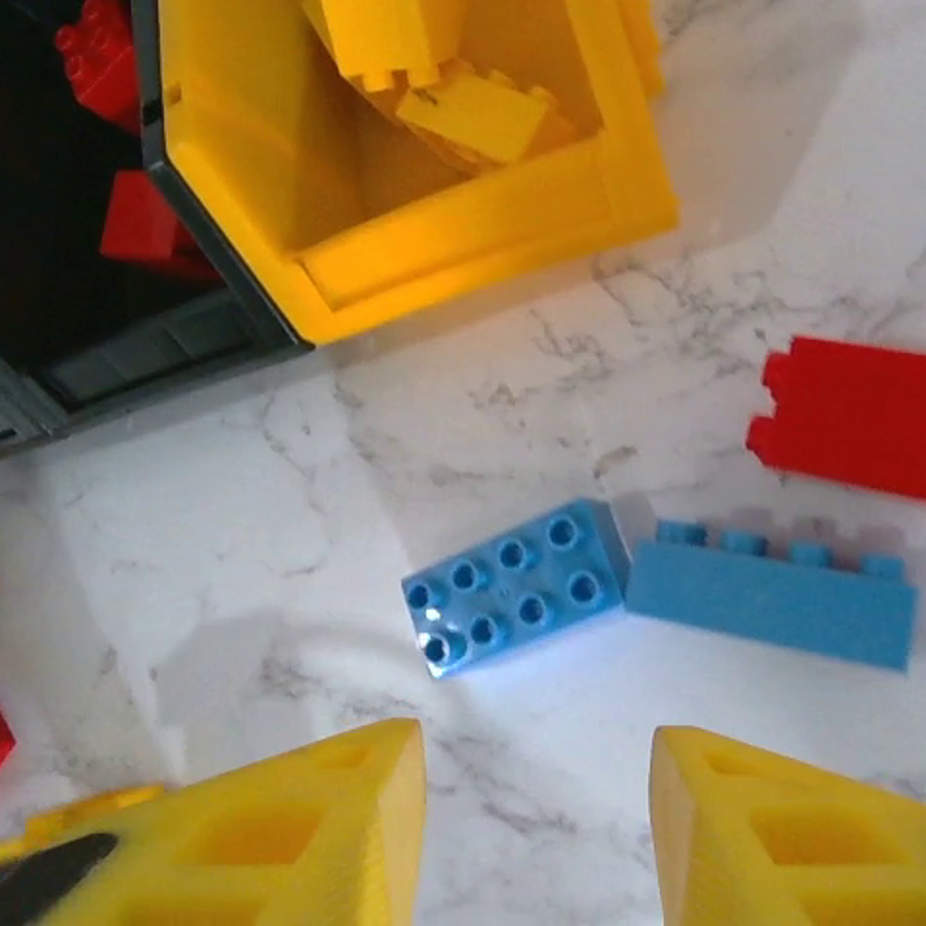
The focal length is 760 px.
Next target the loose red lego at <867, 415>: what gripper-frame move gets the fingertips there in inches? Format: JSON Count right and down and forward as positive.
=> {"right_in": 2.8, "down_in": -0.5, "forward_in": 3.5}
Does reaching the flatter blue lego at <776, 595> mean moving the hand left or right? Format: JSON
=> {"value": "right"}
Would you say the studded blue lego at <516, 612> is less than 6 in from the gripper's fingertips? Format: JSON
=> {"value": true}
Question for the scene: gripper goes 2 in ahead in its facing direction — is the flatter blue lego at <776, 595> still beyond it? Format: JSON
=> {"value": true}
